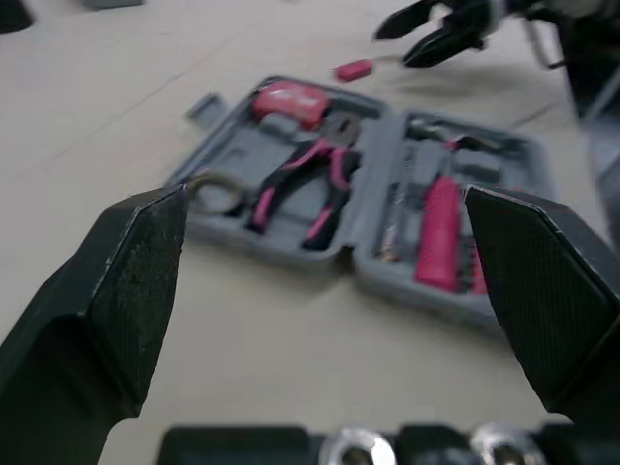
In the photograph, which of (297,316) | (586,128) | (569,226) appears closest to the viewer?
(569,226)

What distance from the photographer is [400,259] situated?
0.216 metres

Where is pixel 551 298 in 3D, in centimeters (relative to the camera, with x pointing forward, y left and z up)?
(6.7, -4.1, -1.1)

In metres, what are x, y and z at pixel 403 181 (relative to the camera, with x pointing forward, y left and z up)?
(0.271, -0.064, 0.035)

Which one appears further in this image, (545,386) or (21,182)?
(21,182)

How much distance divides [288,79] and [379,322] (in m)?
0.252

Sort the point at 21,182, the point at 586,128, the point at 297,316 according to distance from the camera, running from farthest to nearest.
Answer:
the point at 586,128 > the point at 21,182 > the point at 297,316

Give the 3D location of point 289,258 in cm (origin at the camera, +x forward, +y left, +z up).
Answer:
(20.9, 1.1, -1.4)

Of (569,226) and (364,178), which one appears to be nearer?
(569,226)

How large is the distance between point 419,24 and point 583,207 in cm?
28.4

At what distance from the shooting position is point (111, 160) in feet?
0.924

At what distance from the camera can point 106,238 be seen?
2.53 inches

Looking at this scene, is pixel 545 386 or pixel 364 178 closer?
pixel 545 386

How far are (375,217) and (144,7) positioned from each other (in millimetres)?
550

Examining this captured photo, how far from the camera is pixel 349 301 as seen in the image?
0.203 m

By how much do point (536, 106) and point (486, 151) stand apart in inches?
6.20

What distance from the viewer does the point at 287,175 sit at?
0.257 m

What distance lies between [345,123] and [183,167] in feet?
0.446

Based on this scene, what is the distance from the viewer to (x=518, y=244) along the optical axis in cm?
7.6

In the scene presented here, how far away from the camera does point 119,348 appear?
6.1cm

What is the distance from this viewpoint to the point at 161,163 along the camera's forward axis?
0.284m

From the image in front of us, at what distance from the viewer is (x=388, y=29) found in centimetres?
46.0

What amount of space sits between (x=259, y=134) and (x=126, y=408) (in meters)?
0.264
